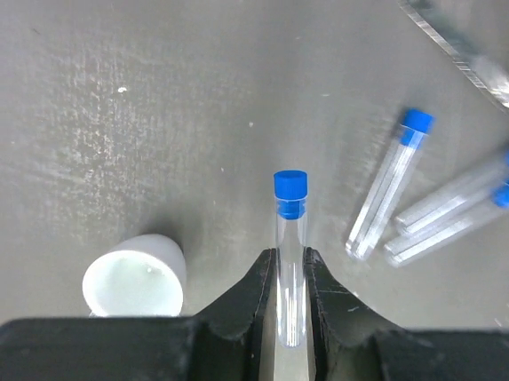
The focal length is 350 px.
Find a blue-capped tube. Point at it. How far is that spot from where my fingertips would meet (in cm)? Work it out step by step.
Where the fingertips would meet: at (291, 258), depth ≈ 14.9 cm
Blue-capped tube: at (387, 186), depth ≈ 18.8 cm
Ahead = object depth − fingertip depth = 18.8 − 14.9 = 3.9 cm
Right of the fingertips ≈ 5.3 cm
Down from the fingertips ≈ -3.4 cm
Straight-line distance = √(ahead² + right² + down²) = √(3.9² + 5.3² + (-3.4)²) = 7.4 cm
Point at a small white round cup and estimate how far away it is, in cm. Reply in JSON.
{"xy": [137, 280], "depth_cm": 17.5}
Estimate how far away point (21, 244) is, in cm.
19.2
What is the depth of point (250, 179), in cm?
18.4
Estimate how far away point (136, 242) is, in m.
0.17
